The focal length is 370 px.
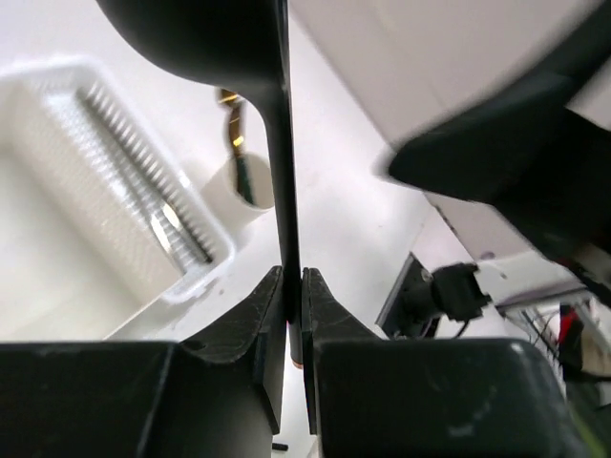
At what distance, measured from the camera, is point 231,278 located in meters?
0.45

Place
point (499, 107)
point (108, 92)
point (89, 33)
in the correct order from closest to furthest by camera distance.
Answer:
point (499, 107)
point (108, 92)
point (89, 33)

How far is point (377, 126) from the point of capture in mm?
830

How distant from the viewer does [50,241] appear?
33.6 centimetres

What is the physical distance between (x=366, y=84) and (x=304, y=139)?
249mm

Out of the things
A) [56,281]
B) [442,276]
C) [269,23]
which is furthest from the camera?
[442,276]

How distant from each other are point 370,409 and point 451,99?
0.80m

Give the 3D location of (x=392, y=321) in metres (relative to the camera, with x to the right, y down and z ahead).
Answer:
(0.137, 0.140, 0.604)

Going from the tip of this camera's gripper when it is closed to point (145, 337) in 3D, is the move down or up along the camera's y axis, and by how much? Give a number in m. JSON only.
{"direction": "down", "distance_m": 0.084}

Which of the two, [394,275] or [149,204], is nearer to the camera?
[149,204]

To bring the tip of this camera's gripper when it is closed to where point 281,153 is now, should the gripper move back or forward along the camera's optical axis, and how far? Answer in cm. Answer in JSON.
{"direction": "back", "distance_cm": 6.5}

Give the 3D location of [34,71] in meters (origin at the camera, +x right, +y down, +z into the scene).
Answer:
(-0.260, -0.155, 0.351)

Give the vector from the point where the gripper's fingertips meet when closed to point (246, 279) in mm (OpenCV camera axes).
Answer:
(-70, 39, 314)

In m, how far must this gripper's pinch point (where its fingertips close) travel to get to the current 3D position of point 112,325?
0.27

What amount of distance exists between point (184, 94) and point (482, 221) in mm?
663

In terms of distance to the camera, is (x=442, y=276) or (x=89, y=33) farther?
(x=442, y=276)

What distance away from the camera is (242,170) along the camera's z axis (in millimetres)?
419

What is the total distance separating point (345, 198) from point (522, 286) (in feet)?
1.00

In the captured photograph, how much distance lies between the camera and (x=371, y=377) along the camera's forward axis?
1.23 inches

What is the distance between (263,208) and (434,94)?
0.50 m

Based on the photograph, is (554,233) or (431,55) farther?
(431,55)

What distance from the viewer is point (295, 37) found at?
0.76m

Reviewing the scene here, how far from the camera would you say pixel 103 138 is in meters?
0.41

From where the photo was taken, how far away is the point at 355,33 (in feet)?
2.46

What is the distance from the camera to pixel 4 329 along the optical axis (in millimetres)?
293

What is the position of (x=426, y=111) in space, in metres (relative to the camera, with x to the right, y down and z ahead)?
(0.242, -0.253, 0.764)

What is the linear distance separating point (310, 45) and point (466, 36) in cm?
30.9
